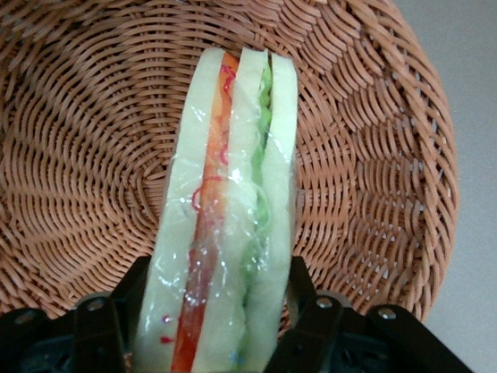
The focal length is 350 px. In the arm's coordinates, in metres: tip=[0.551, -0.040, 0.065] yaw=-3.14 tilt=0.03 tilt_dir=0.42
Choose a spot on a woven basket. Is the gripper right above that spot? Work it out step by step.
Woven basket: at (78, 122)
Where the gripper would land: (232, 274)
Error right in the image ≈ -0.092 m
Error up in the image ≈ 0.068 m
Image right, in the arm's axes = (cos(yaw), sin(yaw)) = (cos(-3.14), sin(-3.14)) = (-1.000, -0.002)
Image up, in the arm's axes = (-sin(yaw), cos(yaw)) = (0.002, -1.000)
Move = error right * image right + error up * image up = -0.092 * (-1.000, -0.002) + 0.068 * (0.002, -1.000) = (0.092, -0.068) m
Target = tip + move = (0.551, -0.040) + (0.092, -0.068) = (0.643, -0.108) m
Distance to move = sqrt(0.092^2 + (-0.068)^2) = 0.114 m
Lined up (within 0.02 m)? 0.114 >= 0.02, so no
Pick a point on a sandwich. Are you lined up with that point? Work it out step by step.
Sandwich: at (230, 213)
Where the gripper would land: (232, 274)
Error right in the image ≈ 0.003 m
Error up in the image ≈ 0.040 m
Image right, in the arm's axes = (cos(yaw), sin(yaw)) = (cos(-3.14), sin(-3.14)) = (-1.000, -0.002)
Image up, in the arm's axes = (-sin(yaw), cos(yaw)) = (0.002, -1.000)
Move = error right * image right + error up * image up = 0.003 * (-1.000, -0.002) + 0.040 * (0.002, -1.000) = (-0.003, -0.040) m
Target = tip + move = (0.551, -0.040) + (-0.003, -0.040) = (0.548, -0.080) m
Distance to move = sqrt((-0.003)^2 + (-0.040)^2) = 0.040 m
Lined up (within 0.02 m)? 0.040 >= 0.02, so no
